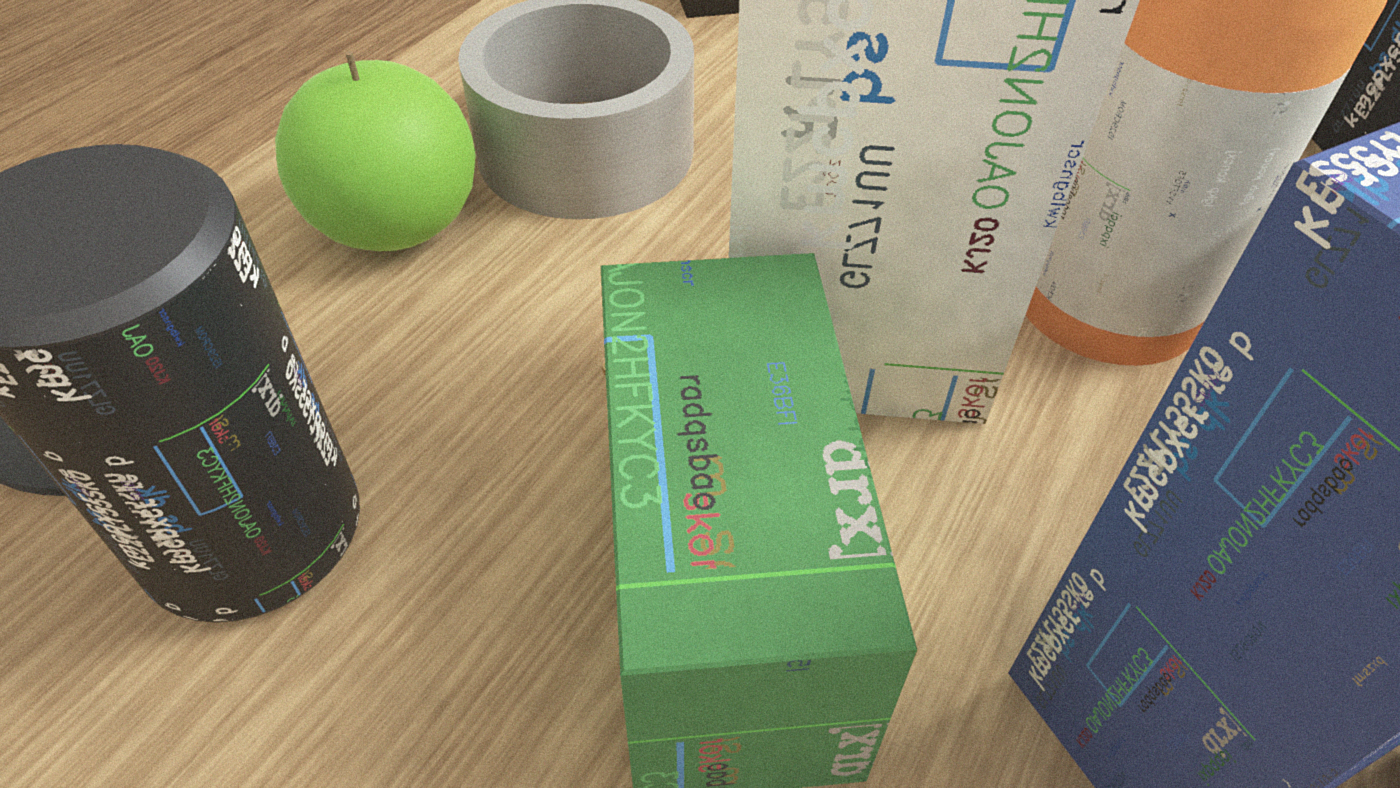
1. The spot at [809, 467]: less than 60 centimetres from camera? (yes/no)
Yes
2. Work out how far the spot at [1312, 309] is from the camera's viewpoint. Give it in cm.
15.4 centimetres
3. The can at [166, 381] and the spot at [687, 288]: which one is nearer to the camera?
The can at [166, 381]
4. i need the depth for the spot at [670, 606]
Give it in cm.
20.7 centimetres
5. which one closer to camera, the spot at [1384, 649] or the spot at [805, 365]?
The spot at [1384, 649]
